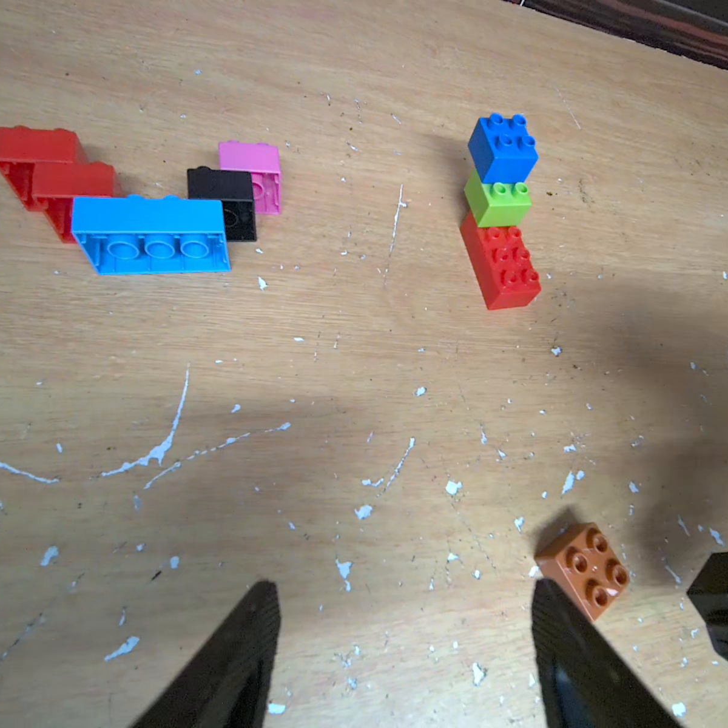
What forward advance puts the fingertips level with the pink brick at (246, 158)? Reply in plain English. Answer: Measured along the approach axis, the fingertips are short of the pink brick at (246, 158) by 0.185 meters.
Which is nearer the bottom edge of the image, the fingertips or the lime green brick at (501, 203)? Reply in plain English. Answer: The fingertips are closer to the bottom edge than the lime green brick at (501, 203).
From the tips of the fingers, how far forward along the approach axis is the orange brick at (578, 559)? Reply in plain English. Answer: Looking down the gripper's axis, the fingertips are behind the orange brick at (578, 559) by 0.080 meters.
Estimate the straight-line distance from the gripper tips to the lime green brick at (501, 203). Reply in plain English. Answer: The Euclidean distance from the gripper fingertips to the lime green brick at (501, 203) is 0.226 meters.
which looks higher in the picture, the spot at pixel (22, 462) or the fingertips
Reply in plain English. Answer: In the picture, the spot at pixel (22, 462) appears higher than the fingertips.
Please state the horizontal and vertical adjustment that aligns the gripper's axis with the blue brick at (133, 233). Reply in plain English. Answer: The alignment correction needed for the blue brick at (133, 233) in the gripper's own frame is 0.122 meters to the left and 0.054 meters up.
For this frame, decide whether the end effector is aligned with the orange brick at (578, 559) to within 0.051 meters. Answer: no
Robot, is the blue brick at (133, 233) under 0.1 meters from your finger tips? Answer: no
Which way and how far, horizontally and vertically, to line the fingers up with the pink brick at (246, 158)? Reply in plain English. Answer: Centering the claw on the pink brick at (246, 158) means moving it 0.081 meters to the left and 0.083 meters up.
